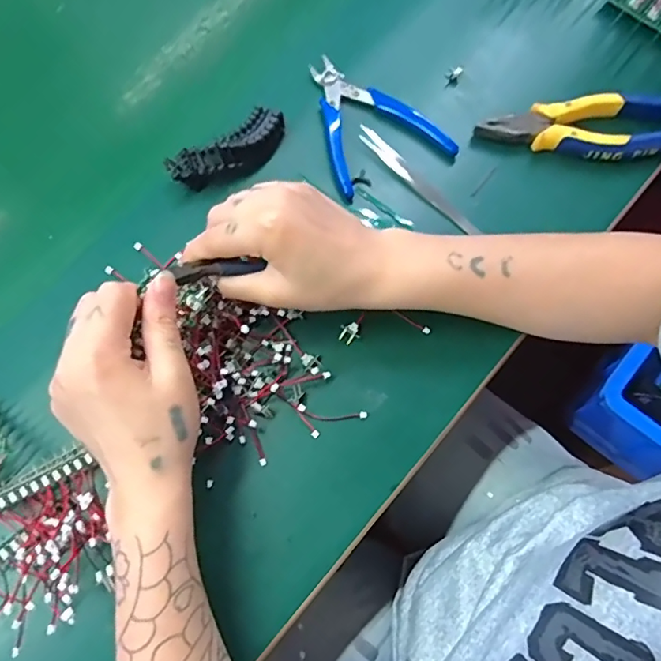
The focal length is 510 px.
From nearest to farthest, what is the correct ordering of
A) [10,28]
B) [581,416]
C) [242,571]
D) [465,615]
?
[242,571] < [465,615] < [581,416] < [10,28]

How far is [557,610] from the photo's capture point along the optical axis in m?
0.281

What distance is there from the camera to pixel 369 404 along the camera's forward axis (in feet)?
1.195

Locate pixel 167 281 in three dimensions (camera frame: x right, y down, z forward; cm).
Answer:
(-9.5, -2.7, 30.3)

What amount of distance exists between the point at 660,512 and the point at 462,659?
170 millimetres

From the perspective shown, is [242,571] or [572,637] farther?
[242,571]

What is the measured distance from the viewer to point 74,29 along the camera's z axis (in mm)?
791

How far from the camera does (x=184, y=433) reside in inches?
11.30

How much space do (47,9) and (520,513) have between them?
34.02 inches

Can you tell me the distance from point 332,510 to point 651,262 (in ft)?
0.862

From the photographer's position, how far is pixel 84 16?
0.791 meters

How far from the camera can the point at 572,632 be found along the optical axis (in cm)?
26.5

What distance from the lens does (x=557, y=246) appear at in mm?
344

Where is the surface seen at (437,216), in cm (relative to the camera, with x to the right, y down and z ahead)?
(8.4, -8.7, 41.6)

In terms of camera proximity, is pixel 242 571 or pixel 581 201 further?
pixel 581 201

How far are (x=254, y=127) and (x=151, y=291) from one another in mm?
178

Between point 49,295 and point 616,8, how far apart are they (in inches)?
30.07

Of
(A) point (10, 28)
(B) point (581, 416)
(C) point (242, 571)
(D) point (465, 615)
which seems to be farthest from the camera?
(A) point (10, 28)

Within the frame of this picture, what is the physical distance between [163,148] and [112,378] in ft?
2.494

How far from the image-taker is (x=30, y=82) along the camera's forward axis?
76.9cm

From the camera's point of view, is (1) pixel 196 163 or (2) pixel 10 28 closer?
(1) pixel 196 163

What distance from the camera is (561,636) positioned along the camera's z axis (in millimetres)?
270

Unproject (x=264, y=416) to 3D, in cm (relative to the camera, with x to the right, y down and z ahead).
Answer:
(-4.7, 6.2, 36.1)
